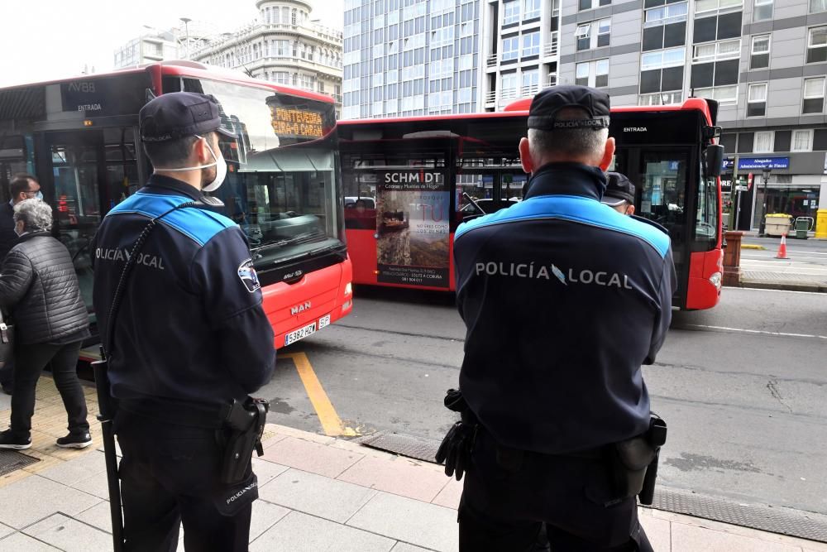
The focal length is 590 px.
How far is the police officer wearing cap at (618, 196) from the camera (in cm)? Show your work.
Endpoints: (618, 172), (618, 212)
Actual span: about 29.3 cm
Span in the image = 212 - 172 = 40 px
Depth = focal length * actual span / span in the image = 590 * 29.3 / 40 = 432.2 cm
